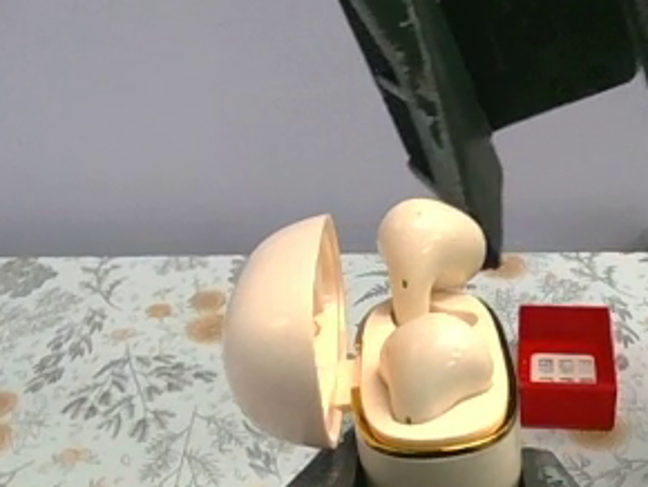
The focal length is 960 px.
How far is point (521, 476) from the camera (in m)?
0.129
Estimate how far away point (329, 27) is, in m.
0.751
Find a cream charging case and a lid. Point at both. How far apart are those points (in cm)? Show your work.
Cream charging case: at (436, 463), depth: about 12.3 cm
Lid: at (284, 318), depth: about 11.9 cm
Offset in the image plane: about 2.6 cm
Depth offset = 12.3 - 11.9 = 0.4 cm
Total distance = sqrt(offset in the image plane^2 + depth offset^2) = sqrt(2.6^2 + 0.4^2) = 2.6 cm
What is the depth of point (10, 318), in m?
0.753
